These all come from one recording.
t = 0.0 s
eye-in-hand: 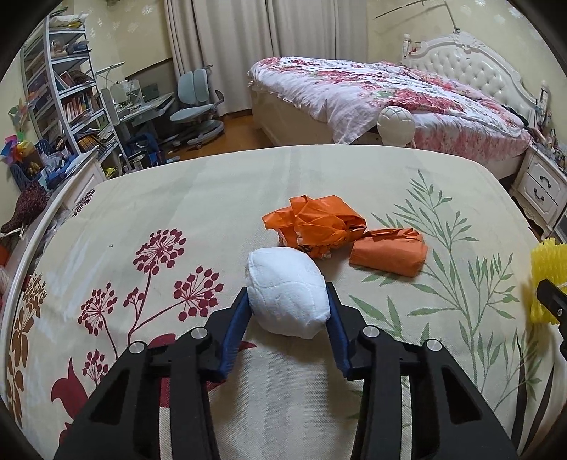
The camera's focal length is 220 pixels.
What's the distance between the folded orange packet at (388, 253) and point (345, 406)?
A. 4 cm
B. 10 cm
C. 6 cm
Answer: B. 10 cm
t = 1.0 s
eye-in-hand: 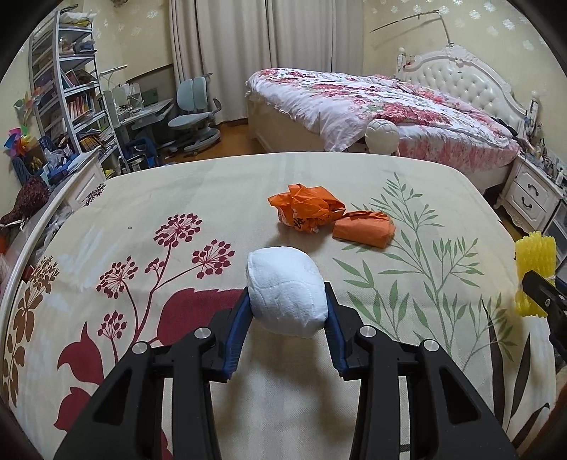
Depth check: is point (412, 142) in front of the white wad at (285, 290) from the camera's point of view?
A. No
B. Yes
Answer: A. No
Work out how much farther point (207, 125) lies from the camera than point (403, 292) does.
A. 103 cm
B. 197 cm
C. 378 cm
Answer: B. 197 cm
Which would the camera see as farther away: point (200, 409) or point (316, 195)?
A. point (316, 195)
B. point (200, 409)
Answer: A. point (316, 195)
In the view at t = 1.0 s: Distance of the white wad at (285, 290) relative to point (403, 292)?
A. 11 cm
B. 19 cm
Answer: A. 11 cm
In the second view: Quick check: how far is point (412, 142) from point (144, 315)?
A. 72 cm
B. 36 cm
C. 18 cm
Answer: A. 72 cm
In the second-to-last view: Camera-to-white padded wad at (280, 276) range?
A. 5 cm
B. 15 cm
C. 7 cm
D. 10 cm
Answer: D. 10 cm
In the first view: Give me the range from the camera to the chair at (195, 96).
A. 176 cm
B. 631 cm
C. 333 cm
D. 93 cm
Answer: A. 176 cm
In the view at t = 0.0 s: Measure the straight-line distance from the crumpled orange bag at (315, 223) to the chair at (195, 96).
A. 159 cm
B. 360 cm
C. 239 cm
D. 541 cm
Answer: C. 239 cm
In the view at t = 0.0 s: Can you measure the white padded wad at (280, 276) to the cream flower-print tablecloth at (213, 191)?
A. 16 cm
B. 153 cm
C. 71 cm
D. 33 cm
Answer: A. 16 cm
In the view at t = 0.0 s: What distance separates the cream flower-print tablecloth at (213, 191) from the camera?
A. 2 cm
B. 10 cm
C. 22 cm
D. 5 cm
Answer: C. 22 cm
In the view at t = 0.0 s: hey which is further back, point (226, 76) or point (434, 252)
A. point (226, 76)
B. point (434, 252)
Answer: A. point (226, 76)
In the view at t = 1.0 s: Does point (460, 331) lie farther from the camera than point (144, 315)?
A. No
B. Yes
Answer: A. No
